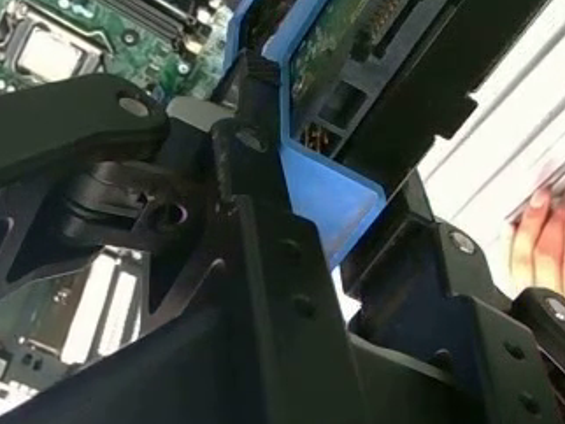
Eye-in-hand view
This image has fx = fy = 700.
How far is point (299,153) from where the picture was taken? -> About 0.126 m
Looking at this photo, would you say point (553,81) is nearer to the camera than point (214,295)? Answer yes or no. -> No
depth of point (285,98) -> About 0.140 m
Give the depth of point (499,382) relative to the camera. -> About 0.091 m
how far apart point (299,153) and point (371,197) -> About 0.017 m
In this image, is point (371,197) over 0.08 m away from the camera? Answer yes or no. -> Yes
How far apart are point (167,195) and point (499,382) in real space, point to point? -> About 0.056 m
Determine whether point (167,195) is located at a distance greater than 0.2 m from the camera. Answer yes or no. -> No
